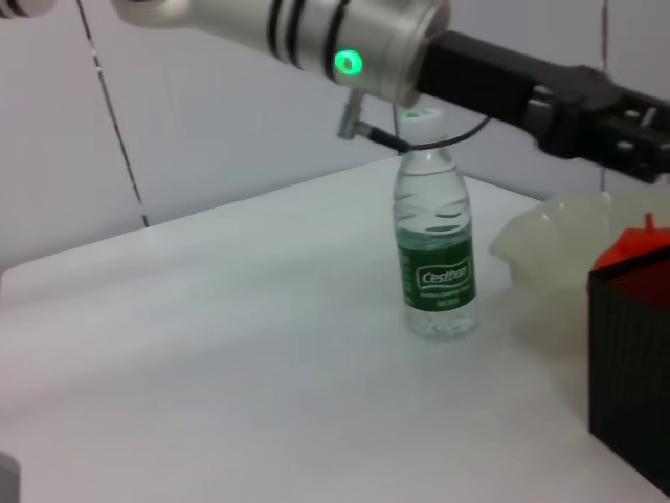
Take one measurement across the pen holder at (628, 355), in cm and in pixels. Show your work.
Real size ≈ 11.7 cm
Edge pixels: (629, 260), (629, 463)
Size in pixels = 463 − 260 = 203 px
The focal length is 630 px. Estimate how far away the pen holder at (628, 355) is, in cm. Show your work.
Distance = focal length × real size / size in pixels = 630 × 11.7 / 203 = 36.3 cm
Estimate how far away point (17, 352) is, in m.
0.607
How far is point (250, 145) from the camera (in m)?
0.917
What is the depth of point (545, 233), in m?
0.568
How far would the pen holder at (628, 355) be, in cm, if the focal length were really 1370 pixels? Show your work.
Distance = focal length × real size / size in pixels = 1370 × 11.7 / 203 = 79.0 cm
